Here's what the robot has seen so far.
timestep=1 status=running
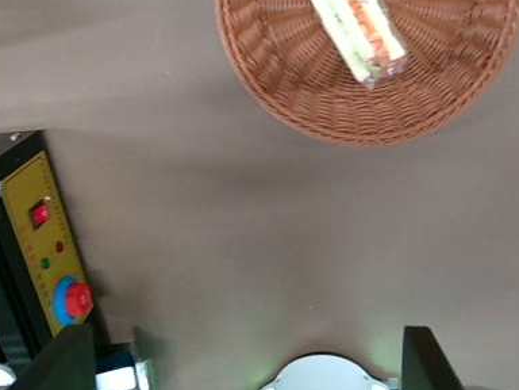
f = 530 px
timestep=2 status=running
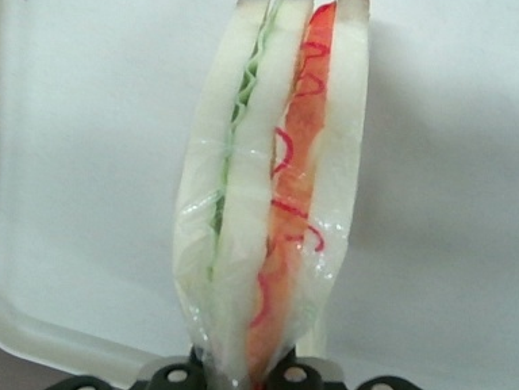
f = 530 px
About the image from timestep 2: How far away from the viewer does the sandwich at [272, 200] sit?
Roughly 12.7 centimetres
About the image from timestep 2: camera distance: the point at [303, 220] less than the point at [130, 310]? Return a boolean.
True
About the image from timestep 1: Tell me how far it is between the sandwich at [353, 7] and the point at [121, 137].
Roughly 32.7 centimetres
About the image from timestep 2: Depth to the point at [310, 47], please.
Roughly 14.5 centimetres
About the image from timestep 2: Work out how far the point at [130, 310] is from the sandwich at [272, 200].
Roughly 18.4 centimetres
